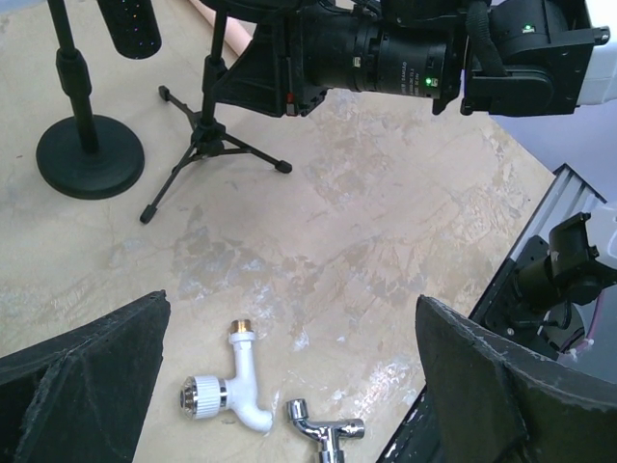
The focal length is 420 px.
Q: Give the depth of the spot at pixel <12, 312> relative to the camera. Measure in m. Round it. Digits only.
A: 0.39
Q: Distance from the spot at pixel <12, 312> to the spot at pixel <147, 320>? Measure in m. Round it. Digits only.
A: 0.35
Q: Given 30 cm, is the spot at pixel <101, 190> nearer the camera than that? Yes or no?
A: No
